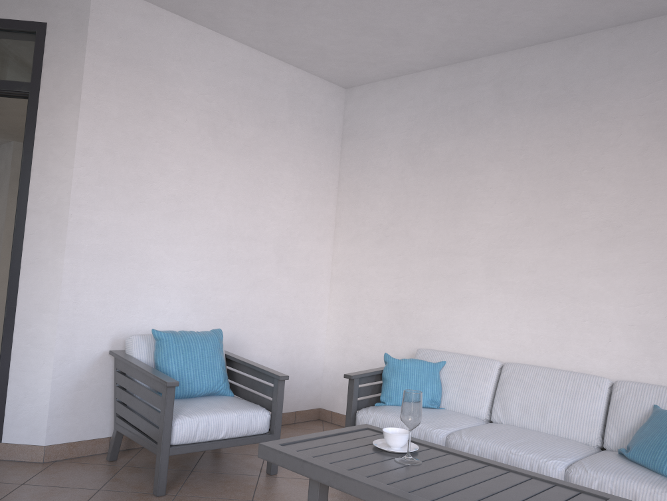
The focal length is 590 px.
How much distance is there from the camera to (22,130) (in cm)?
654

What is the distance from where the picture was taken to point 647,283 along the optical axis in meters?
3.41

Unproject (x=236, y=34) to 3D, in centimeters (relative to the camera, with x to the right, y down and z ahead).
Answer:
(-70, -155, 425)

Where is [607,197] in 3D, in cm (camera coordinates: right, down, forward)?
(168, -32, 361)

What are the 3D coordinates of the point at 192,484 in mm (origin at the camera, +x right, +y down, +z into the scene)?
(-785, 1297, 3271)

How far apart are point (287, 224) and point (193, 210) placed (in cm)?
88

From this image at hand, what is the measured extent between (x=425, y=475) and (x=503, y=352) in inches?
75.0

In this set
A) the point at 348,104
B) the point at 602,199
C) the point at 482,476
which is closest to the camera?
the point at 482,476

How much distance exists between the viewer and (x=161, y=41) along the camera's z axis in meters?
3.92

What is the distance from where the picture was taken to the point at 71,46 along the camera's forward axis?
355cm

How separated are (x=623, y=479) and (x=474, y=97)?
2.73 meters

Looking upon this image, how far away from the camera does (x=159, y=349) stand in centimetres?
356

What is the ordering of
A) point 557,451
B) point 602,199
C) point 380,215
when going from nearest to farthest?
1. point 557,451
2. point 602,199
3. point 380,215

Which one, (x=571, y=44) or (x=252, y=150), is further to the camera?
(x=252, y=150)

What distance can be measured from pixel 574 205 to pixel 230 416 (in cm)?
248

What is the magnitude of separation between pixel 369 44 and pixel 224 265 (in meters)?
1.91

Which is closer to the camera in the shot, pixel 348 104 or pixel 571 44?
pixel 571 44

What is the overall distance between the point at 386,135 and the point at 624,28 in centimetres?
187

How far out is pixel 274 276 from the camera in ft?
15.3

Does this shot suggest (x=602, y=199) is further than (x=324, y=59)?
No

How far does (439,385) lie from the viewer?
3.90 meters

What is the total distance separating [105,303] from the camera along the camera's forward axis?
367 centimetres

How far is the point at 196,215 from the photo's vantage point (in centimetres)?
414
